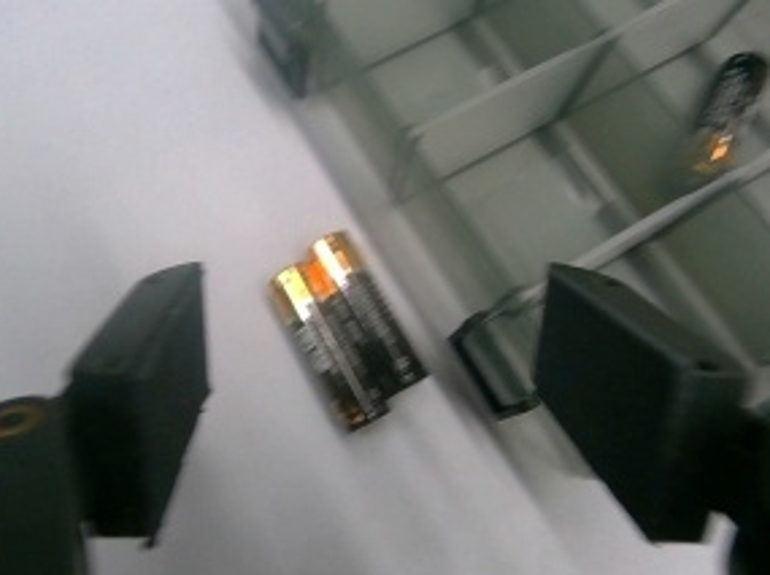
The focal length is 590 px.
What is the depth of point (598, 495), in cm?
16.1
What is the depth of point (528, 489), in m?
0.162
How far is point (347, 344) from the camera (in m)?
0.161
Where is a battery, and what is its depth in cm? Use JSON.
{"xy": [333, 354], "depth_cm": 16.1}
